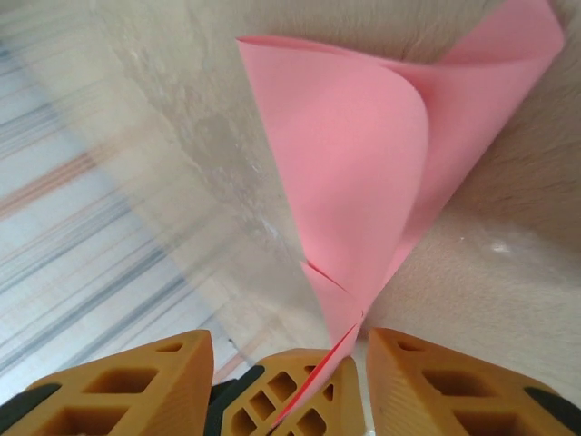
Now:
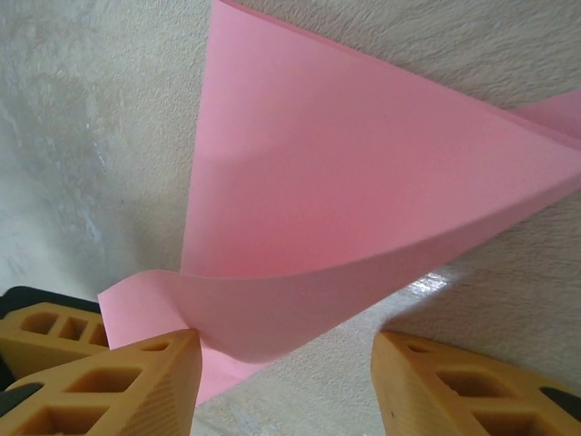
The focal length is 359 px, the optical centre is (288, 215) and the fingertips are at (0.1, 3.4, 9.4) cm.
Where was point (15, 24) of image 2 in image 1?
[173, 92]
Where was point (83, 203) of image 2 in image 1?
[256, 208]
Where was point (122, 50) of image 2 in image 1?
[234, 74]
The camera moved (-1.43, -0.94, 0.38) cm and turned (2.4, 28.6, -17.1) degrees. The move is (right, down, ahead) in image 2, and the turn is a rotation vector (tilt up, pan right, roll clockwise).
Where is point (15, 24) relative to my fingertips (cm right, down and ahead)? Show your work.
In image 1: (173, 92)
Lens distortion: small
Without the rotation = (173, 92) rotated by (-2.4, -28.6, 17.1) degrees = (-17, 3)
Disparity in x = -17 - 15 = -32 px
Pixels from centre = -17 - 288 = -305 px
Depth = (focal length * move right - pixels from centre * move ahead) / disparity = (359 * (-1.43) - (-305) * 0.38) / (-32) = (-513.37 - (-115.9)) / (-32) = -397.47 / (-32) = 12.4 cm
Right of the camera = (x - centre x) * depth / focal length = (15 - 288) * 12.4 / 359 = -9.4 cm
Down from the camera = (y - centre y) * depth / focal length = (24 - 215) * 12.4 / 359 = -6.6 cm
From the fingertips = (right, down, depth) - fingertips = (-9.4, -6.6, 12.4) - (0.1, 3.4, 9.4) = (-9.5, -10.0, 3.0) cm
Would closing now pinch that exact spot? no
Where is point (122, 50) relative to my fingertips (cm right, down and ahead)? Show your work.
In image 1: (234, 74)
Lens distortion: small
Without the rotation = (234, 74) rotated by (-2.4, -28.6, 17.1) degrees = (79, 24)
Disparity in x = 79 - 122 = -43 px
Pixels from centre = 79 - 288 = -209 px
Depth = (focal length * move right - pixels from centre * move ahead) / disparity = (359 * (-1.43) - (-209) * 0.38) / (-43) = (-513.37 - (-79.42)) / (-43) = -433.95 / (-43) = 10.1 cm
Right of the camera = (x - centre x) * depth / focal length = (122 - 288) * 10.1 / 359 = -4.7 cm
Down from the camera = (y - centre y) * depth / focal length = (50 - 215) * 10.1 / 359 = -4.6 cm
From the fingertips = (right, down, depth) - fingertips = (-4.7, -4.6, 10.1) - (0.1, 3.4, 9.4) = (-4.8, -8.0, 0.7) cm
Would closing now pinch that exact spot? no
